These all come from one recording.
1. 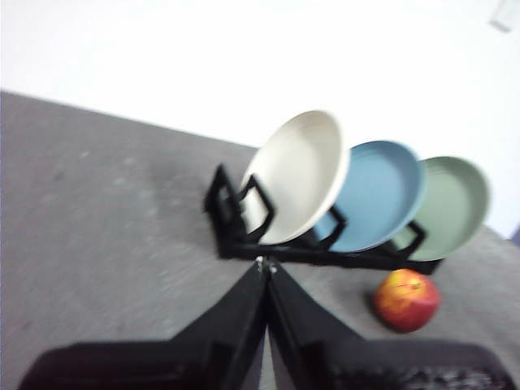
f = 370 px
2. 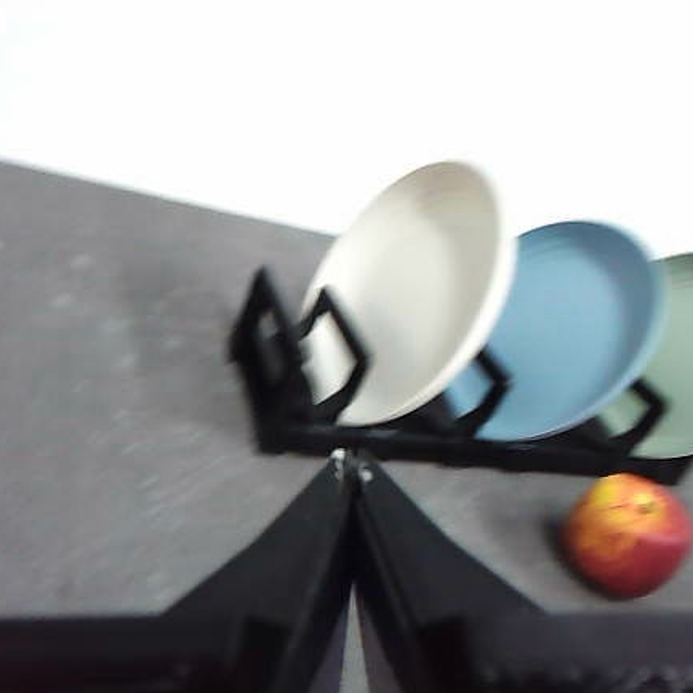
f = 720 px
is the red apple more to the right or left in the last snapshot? Right.
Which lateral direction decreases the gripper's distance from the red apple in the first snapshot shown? Right.
